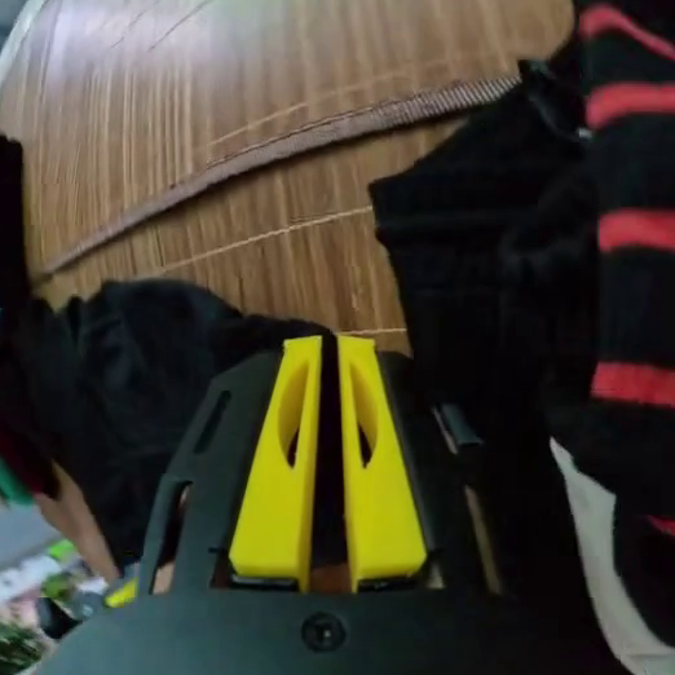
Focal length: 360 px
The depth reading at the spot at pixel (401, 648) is 4.0 cm.
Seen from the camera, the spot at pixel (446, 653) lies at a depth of 3.9 cm.
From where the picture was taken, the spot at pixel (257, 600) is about 4.6 cm away.
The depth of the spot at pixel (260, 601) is 4.6 cm.
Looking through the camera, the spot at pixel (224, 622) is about 4.2 cm away.
